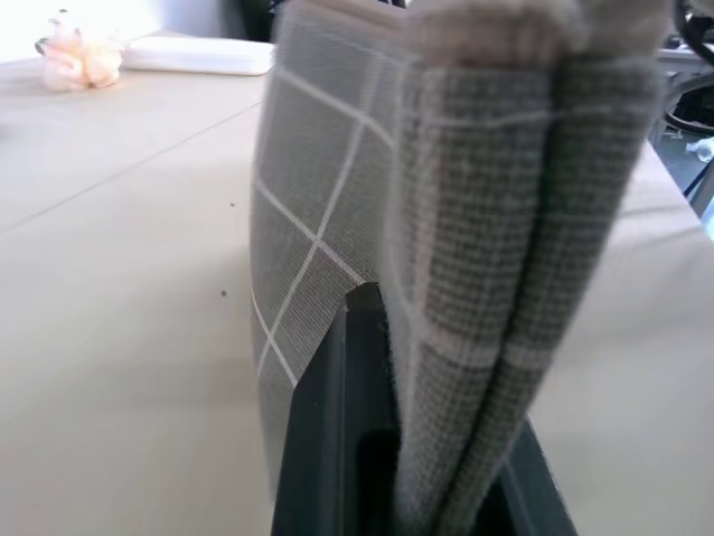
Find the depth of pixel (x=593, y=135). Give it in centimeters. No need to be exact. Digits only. 5
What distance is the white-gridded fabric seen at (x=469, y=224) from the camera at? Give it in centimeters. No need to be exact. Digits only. 5
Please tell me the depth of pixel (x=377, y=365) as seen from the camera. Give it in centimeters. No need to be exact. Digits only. 6
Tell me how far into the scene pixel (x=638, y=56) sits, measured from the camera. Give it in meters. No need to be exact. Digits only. 0.05
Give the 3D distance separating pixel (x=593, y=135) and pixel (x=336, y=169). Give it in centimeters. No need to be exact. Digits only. 7
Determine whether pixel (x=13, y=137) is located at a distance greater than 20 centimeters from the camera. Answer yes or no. yes
